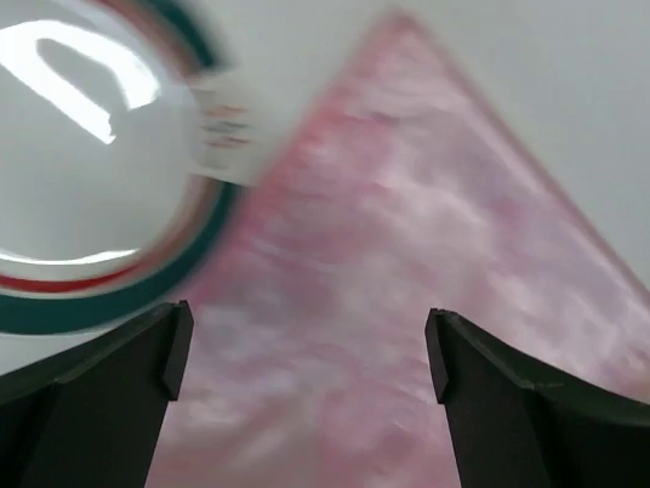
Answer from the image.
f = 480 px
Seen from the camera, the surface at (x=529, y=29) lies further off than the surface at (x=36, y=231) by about 2.9 inches.
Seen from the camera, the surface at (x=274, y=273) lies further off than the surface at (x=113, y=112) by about 1.9 inches.
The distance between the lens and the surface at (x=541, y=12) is 12.9 inches.
